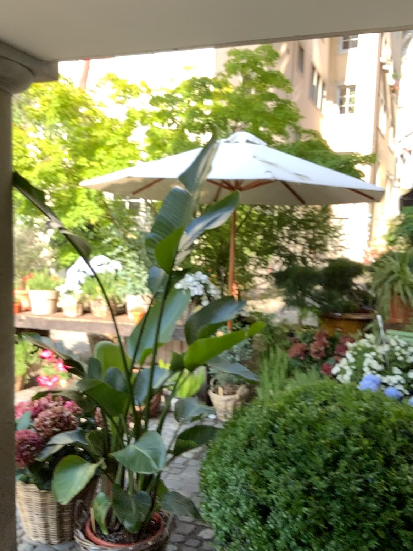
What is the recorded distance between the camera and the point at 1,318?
6.81ft

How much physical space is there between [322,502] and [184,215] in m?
1.27

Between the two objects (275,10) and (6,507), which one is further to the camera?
(6,507)

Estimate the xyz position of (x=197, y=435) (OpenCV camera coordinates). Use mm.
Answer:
(-34, 635, 2250)

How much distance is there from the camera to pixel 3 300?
2080 millimetres

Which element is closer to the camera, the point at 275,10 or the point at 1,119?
the point at 275,10

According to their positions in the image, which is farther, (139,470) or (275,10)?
(139,470)

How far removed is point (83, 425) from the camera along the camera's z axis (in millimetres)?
2422

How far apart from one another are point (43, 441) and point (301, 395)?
4.08ft

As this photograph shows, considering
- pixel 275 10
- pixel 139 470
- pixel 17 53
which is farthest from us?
pixel 139 470

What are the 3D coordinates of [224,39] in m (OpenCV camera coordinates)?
(0.06, -0.73, 1.76)

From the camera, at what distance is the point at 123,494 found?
2.24 metres

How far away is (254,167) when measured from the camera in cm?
363

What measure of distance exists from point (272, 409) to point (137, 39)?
50.9 inches

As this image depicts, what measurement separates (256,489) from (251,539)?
160 millimetres

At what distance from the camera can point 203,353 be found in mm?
2109

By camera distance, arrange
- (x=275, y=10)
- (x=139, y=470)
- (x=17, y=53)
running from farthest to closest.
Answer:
(x=139, y=470), (x=17, y=53), (x=275, y=10)

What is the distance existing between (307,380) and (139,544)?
3.04ft

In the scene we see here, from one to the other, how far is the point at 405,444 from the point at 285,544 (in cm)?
48

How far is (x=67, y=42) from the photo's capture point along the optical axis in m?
1.90

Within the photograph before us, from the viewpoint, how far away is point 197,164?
2.30 m

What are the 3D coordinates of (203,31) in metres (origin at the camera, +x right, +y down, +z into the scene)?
(-0.01, -0.74, 1.73)

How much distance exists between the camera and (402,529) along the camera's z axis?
5.34 feet
